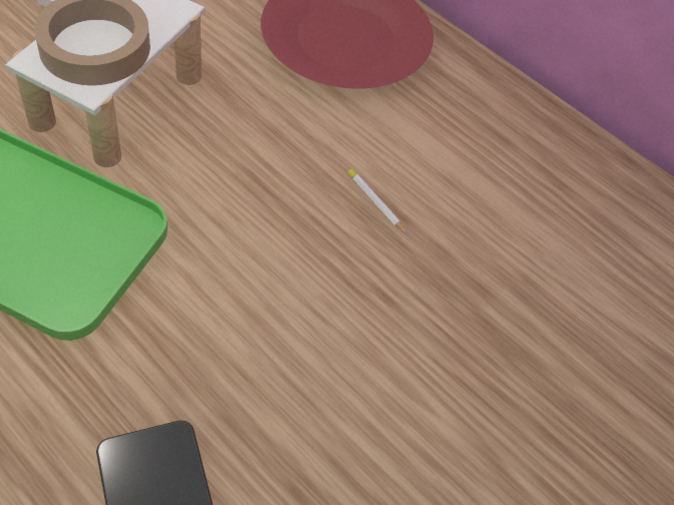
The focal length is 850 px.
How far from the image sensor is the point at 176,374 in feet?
2.263

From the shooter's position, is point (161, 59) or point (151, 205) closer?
point (151, 205)

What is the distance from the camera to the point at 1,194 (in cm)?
76.9

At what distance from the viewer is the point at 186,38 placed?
2.721 ft

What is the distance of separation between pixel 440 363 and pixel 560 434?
0.363 ft

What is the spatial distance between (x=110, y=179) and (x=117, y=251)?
0.086 meters

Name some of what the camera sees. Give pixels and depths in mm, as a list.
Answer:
- tray (15, 226): 751 mm
- pencil (376, 200): 810 mm
- plate (348, 39): 941 mm

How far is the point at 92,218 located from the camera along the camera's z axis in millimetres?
765

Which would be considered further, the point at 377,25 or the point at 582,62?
the point at 377,25

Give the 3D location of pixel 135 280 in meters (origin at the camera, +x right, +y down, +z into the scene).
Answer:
(-0.175, 0.024, 0.737)

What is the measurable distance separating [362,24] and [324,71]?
0.098m

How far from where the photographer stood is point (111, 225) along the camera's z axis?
0.763 m

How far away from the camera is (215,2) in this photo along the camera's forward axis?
959 millimetres

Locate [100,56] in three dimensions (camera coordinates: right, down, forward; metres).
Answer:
(-0.207, -0.172, 0.738)

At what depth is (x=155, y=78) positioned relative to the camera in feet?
2.887

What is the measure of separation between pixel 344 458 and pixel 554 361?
0.674 feet

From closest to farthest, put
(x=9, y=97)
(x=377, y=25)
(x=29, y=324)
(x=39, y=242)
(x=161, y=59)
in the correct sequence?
(x=29, y=324) < (x=39, y=242) < (x=9, y=97) < (x=161, y=59) < (x=377, y=25)

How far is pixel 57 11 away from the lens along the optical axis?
0.766 metres
